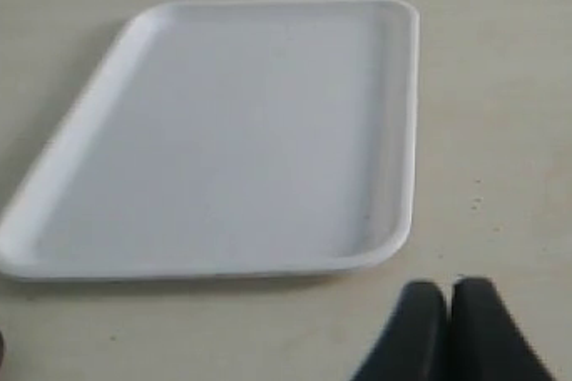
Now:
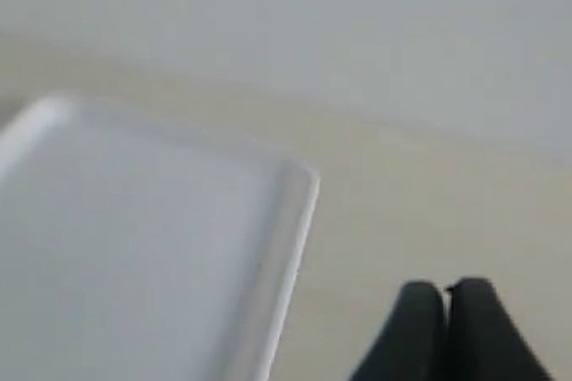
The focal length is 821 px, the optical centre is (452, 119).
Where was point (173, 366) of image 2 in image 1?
[323, 204]
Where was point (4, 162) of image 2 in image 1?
[122, 76]
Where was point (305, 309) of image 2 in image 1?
[432, 127]
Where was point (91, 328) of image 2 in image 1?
[241, 191]
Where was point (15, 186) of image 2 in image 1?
[138, 93]
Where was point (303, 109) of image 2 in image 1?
out of view
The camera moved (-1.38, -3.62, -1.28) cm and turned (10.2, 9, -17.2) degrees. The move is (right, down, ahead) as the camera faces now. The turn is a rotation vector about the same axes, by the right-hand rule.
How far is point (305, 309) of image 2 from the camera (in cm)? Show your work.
In image 1: (432, 127)
Lens distortion: small
With the camera's turn undone = (432, 127) rotated by (-10.2, -9, 17.2) degrees = (278, 248)
Disparity in y = 248 - 309 = -61 px
Pixels from centre = 248 - 119 = 129 px
Depth = (focal length · move down - pixels from centre · move ahead) / disparity = (821 · (-3.62) - 129 · (-1.28)) / (-61) = (-2972.02 - (-165.12)) / (-61) = -2806.9 / (-61) = 46.0 cm
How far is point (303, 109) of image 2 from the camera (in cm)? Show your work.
In image 1: out of view, so can't triangulate
Depth by eye ≈ 68.6 cm
